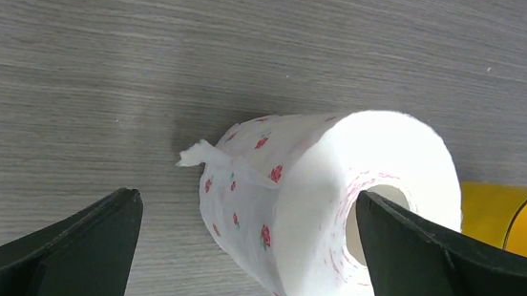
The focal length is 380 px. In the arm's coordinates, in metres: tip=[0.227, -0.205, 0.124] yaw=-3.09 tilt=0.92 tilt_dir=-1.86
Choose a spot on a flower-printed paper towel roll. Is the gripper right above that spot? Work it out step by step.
Flower-printed paper towel roll: at (284, 178)
Spot straight below the gripper: (183, 179)
Error right in the image ≈ 0.015 m
Error up in the image ≈ 0.010 m
Image right, in the arm's axes = (cos(yaw), sin(yaw)) = (cos(-3.09), sin(-3.09)) = (-0.999, -0.052)
Image up, in the arm's axes = (-sin(yaw), cos(yaw)) = (0.052, -0.999)
Move = error right × image right + error up × image up = 0.015 × (-0.999, -0.052) + 0.010 × (0.052, -0.999) = (-0.014, -0.011) m
Goal = tip + move = (0.227, -0.205) + (-0.014, -0.011) = (0.213, -0.216) m
Length of the move = √((-0.014)² + (-0.011)²) = 0.018 m
Lined up (within 0.02 m)? 0.018 < 0.02, so yes
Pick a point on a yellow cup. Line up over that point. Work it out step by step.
Yellow cup: at (505, 225)
Spot straight below the gripper: (183, 179)
Error right in the image ≈ 0.203 m
Error up in the image ≈ -0.032 m
Image right, in the arm's axes = (cos(yaw), sin(yaw)) = (cos(-3.09), sin(-3.09)) = (-0.999, -0.052)
Image up, in the arm's axes = (-sin(yaw), cos(yaw)) = (0.052, -0.999)
Move = error right × image right + error up × image up = 0.203 × (-0.999, -0.052) + (-0.032) × (0.052, -0.999) = (-0.204, 0.021) m
Goal = tip + move = (0.227, -0.205) + (-0.204, 0.021) = (0.023, -0.184) m
Length of the move = √((-0.204)² + 0.021²) = 0.205 m
Already lined up (within 0.02 m)? 0.205 ≥ 0.02, so no
